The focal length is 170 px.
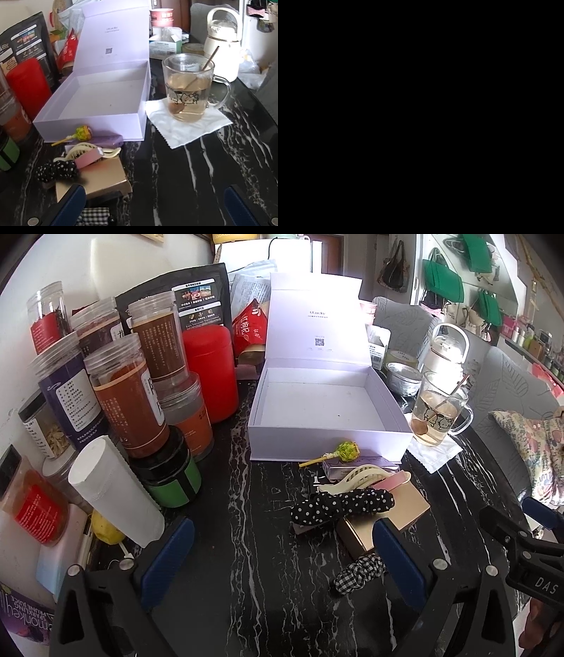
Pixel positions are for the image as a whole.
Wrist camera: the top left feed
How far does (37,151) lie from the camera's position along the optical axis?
1.010 ft

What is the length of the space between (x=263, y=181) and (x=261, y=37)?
6.943 ft

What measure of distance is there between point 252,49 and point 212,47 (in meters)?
1.912

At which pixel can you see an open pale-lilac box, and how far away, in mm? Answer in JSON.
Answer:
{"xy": [101, 102], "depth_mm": 394}

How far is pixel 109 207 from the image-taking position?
7.87 inches

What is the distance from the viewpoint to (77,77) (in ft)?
1.536

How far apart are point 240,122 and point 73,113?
368mm

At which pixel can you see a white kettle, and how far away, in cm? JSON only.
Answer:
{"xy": [223, 42], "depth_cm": 33.0}

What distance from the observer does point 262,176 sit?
0.617 feet

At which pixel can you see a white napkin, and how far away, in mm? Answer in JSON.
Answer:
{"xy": [186, 124], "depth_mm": 296}

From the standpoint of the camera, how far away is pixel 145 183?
22.1 centimetres

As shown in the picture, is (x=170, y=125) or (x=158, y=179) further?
(x=170, y=125)

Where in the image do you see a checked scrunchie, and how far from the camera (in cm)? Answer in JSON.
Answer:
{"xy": [93, 217], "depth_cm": 16.8}

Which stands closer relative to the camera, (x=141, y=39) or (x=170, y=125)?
(x=170, y=125)

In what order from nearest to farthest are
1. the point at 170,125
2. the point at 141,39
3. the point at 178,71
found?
the point at 178,71
the point at 170,125
the point at 141,39

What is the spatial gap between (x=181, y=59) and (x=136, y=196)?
0.240 metres

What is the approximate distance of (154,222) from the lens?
0.573ft

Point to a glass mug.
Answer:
(190,88)

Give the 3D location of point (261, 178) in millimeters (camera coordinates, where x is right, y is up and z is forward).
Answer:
(182, -92, 186)

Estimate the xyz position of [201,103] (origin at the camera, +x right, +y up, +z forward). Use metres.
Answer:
(0.103, 0.018, 0.267)

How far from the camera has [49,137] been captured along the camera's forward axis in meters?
0.312

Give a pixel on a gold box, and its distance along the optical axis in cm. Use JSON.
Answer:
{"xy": [101, 181], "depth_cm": 19.2}

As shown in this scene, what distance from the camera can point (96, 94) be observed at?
429mm
